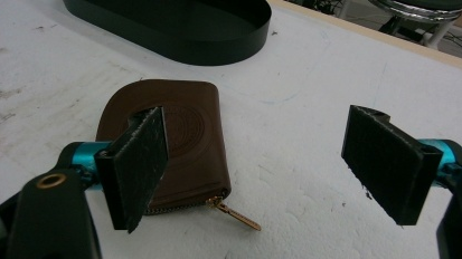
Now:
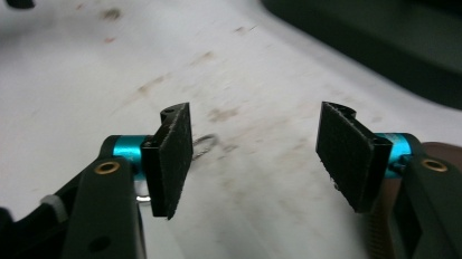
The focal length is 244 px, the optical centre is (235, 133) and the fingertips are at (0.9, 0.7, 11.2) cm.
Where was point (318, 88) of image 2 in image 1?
[100, 64]
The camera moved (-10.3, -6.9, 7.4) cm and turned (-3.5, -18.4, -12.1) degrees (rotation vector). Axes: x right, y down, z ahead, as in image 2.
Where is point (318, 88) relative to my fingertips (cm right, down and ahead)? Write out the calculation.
In image 1: (100, 64)
Lens distortion: small
Without the rotation = (100, 64) rotated by (3.5, 18.4, 12.1) degrees = (204, 39)
Shift in x = 204 - 318 = -114 px
Pixels from centre = 204 - 235 = -31 px
Depth = (focal length * move right - pixels from centre * move ahead) / shift = (244 * (-10.3) - (-31) * 7.4) / (-114) = (-2513.2 - (-229.4)) / (-114) = -2283.8 / (-114) = 20.0 cm
Right of the camera = (x - centre x) * depth / focal length = (318 - 235) * 20.0 / 244 = 6.8 cm
Down from the camera = (y - centre y) * depth / focal length = (88 - 133) * 20.0 / 244 = -3.7 cm
From the fingertips = (right, down, depth) - fingertips = (6.8, -3.7, 20.0) - (0.9, 0.7, 11.2) = (5.9, -4.4, 8.8) cm
Between the fingers? no
